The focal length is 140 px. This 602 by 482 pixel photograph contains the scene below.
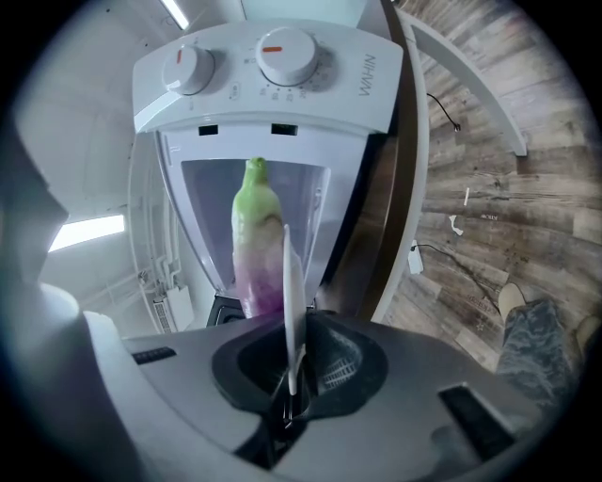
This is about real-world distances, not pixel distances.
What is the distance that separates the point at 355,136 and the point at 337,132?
18mm

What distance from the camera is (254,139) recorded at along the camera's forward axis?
0.118 meters

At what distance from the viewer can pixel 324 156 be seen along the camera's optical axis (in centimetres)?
12.8

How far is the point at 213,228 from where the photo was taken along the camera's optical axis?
228 millimetres

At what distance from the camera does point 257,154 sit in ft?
0.419

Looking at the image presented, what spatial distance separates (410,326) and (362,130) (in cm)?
115.1

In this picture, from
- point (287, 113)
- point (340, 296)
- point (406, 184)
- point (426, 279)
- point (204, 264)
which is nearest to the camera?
point (287, 113)

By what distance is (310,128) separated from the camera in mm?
111

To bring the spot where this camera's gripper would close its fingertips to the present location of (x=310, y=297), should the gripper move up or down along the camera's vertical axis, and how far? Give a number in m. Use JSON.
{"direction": "down", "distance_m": 0.080}

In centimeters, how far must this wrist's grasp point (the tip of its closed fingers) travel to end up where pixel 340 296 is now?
12.0

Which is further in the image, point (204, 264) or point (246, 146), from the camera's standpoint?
point (204, 264)

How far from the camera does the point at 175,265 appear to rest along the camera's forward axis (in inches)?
79.96

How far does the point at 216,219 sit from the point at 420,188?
1.024 ft

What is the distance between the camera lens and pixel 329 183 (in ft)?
0.477

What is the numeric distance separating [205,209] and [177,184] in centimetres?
6.1

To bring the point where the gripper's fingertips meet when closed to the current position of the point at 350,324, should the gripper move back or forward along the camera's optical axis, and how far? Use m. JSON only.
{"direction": "back", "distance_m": 0.030}

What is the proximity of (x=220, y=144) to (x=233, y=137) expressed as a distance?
1.7 cm

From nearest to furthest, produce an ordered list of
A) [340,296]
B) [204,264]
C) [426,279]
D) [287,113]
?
[287,113], [340,296], [204,264], [426,279]

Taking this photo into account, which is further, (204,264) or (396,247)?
(204,264)

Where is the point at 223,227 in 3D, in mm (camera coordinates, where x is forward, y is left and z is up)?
(269, 160, 22)

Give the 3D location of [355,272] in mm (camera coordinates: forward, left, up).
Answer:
(166, -66, -43)

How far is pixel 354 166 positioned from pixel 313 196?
0.115m

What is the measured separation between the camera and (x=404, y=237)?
0.134 meters

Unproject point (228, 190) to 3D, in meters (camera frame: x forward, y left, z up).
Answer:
(0.265, 0.151, 0.097)

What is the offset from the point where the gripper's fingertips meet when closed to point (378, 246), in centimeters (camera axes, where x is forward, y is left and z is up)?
(2.0, -8.1, 4.5)

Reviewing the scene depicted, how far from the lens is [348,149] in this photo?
12.2 centimetres
